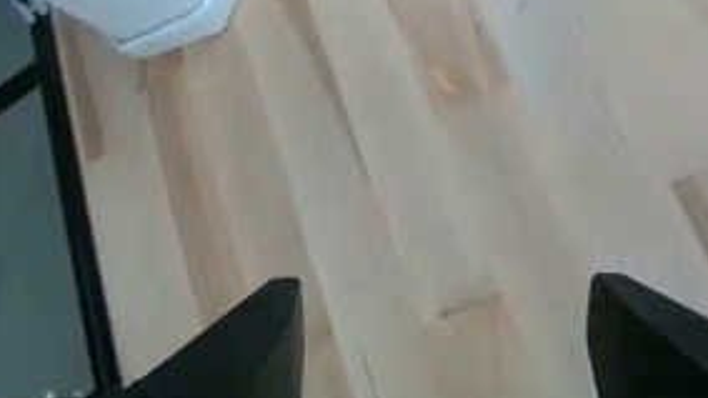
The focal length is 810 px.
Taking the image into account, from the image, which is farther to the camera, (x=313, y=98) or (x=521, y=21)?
(x=313, y=98)

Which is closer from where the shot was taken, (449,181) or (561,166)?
(561,166)

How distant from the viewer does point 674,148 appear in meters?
0.352

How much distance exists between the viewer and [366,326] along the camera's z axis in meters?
0.408

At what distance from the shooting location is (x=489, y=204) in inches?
15.33

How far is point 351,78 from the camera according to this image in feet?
1.451

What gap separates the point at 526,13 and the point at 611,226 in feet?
0.378

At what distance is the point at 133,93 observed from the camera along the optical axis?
0.521m

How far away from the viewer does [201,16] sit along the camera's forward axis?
1.568ft

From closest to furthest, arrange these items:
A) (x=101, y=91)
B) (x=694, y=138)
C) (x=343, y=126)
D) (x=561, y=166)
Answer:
(x=694, y=138), (x=561, y=166), (x=343, y=126), (x=101, y=91)

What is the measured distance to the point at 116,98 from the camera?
0.527m

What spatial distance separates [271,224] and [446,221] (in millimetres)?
104

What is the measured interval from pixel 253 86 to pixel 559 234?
0.201 m

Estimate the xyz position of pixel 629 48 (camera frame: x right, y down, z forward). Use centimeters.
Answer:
(12.7, -6.9, 37.0)

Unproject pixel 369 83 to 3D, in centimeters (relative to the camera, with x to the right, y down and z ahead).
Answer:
(0.8, -6.2, 43.6)

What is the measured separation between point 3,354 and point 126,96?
140.6 centimetres

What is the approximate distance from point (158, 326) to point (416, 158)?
18.2cm

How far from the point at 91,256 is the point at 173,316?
0.261 feet

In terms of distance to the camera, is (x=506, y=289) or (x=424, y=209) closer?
(x=506, y=289)

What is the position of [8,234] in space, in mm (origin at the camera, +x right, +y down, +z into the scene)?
(-754, 76, 1808)

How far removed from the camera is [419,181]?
0.410m

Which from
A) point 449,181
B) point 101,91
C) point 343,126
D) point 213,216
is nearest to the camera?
point 449,181

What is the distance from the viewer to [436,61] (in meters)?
0.419
